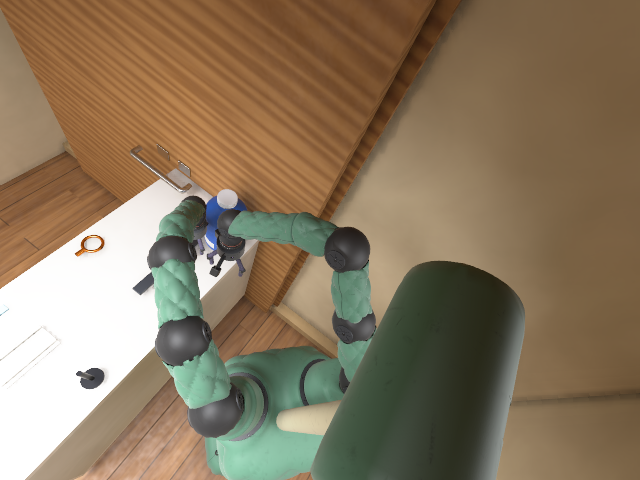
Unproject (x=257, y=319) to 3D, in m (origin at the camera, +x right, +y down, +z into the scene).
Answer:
(-0.440, 0.559, 2.297)

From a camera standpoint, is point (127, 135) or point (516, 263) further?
point (127, 135)

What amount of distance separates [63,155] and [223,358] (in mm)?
1946

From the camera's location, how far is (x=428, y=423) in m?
0.204

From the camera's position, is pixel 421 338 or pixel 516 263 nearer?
pixel 421 338

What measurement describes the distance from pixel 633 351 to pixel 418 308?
118.6 cm

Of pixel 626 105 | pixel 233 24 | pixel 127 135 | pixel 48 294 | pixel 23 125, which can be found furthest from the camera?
pixel 23 125

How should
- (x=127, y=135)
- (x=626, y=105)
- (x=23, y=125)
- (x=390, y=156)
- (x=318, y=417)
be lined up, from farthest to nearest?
(x=23, y=125)
(x=127, y=135)
(x=390, y=156)
(x=626, y=105)
(x=318, y=417)

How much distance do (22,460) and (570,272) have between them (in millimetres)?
1704

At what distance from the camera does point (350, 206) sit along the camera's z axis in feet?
4.156

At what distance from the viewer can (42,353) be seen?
1095 millimetres

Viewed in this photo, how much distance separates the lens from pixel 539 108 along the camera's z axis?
717mm

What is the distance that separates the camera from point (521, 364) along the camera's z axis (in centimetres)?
134.0

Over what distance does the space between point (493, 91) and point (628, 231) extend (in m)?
0.472

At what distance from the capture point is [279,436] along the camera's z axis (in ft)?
2.888

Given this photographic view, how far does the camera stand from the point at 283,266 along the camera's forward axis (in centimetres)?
166.4

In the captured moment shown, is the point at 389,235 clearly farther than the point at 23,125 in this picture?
No

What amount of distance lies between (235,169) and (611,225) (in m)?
1.196

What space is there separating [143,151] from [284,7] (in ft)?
4.015

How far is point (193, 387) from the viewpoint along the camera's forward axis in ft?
2.152

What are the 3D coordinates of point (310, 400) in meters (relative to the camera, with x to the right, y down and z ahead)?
(-0.026, 0.443, 0.902)

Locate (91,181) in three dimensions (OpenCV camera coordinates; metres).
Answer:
(-1.696, -0.434, 2.423)

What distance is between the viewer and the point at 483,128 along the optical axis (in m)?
0.808
